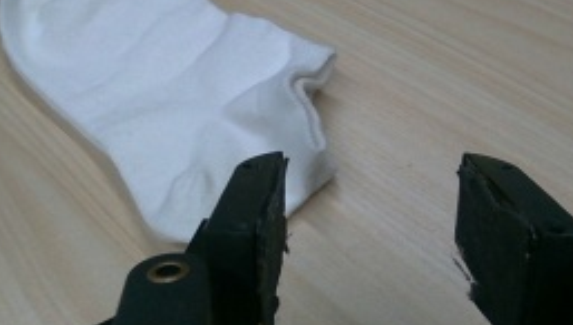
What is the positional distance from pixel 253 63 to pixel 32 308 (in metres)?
0.110

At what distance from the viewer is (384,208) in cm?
16.3

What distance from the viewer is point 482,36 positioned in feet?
0.667

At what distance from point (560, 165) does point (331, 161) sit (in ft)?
0.267

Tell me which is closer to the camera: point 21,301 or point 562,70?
point 21,301

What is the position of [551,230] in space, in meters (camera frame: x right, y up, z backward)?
(0.039, -0.010, -0.067)

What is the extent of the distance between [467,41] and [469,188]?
0.444 feet

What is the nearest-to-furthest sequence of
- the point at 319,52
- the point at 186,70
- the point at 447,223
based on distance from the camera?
the point at 447,223 → the point at 319,52 → the point at 186,70

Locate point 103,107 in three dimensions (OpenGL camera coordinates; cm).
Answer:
(-7.1, 2.1, -19.6)

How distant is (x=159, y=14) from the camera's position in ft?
0.714

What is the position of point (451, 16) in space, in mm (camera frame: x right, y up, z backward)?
(75, 66, -213)

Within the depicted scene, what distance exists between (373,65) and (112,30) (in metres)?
0.114

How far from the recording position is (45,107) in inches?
8.32

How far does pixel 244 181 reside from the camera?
0.087m

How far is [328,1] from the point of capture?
23.0cm

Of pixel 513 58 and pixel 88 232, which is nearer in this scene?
pixel 88 232

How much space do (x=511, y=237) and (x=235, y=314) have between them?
0.044 m

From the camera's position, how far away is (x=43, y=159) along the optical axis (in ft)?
0.641

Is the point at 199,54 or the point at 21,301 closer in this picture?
the point at 21,301

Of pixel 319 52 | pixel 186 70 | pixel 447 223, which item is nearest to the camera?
pixel 447 223

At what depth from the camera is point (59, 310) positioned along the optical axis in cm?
15.9

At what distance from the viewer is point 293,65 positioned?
0.179 m

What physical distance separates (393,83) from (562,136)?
67 mm
